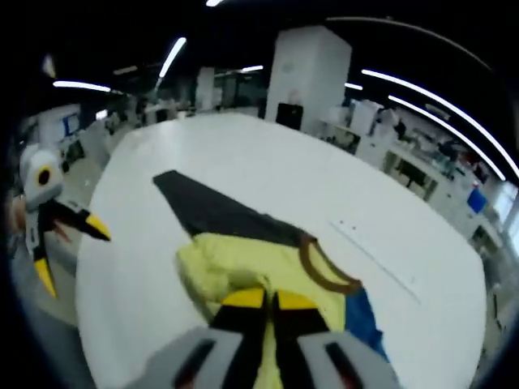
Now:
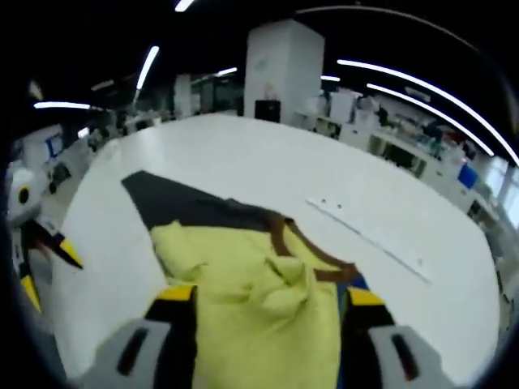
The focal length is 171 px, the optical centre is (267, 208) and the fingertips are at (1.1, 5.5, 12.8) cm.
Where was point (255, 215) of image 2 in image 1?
[287, 231]
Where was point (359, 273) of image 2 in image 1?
[363, 289]
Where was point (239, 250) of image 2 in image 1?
[275, 262]
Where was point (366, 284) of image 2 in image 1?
[368, 299]
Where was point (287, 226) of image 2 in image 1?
[312, 244]
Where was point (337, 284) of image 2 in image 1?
[346, 297]
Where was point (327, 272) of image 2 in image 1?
[338, 285]
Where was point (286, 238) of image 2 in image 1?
[311, 254]
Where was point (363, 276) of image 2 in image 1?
[366, 292]
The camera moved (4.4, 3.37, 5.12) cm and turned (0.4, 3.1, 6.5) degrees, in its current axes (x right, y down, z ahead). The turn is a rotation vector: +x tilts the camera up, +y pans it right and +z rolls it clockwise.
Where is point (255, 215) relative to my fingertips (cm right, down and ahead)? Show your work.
Match in image 1: (287, 231)
Lens distortion: small
With the camera's turn undone = (287, 231) rotated by (-0.4, -3.1, -6.5) degrees = (280, 230)
Shift in x = 280 − 255 = 25 px
Pixels from centre = 280 − 267 = 13 px
Depth = (focal length × move right − pixels from centre × move ahead) ÷ shift = (171 × 4.4 − 13 × 5.12) ÷ 25 = (752.4 − 66.56) ÷ 25 = 685.84 ÷ 25 = 27.4 cm
Right of the camera ≈ -1.8 cm
Down from the camera ≈ 1.0 cm
From the fingertips = (right, down, depth) − fingertips = (-1.8, 1.0, 27.4) − (1.1, 5.5, 12.8) = (-2.9, -4.5, 14.6) cm
If I closed now, would that point be between the fingertips? no
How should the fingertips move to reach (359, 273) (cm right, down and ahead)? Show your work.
Match in image 1: (363, 289)
Lens distortion: too large to triangulate
Estimated depth ≈ 19.5 cm
Right of the camera ≈ 12.5 cm
Down from the camera ≈ 8.8 cm
From the fingertips = (right, down, depth) − fingertips = (12.5, 8.8, 19.5) − (1.1, 5.5, 12.8) = (11.4, 3.3, 6.7) cm
If I closed now, would that point be between the fingertips? no
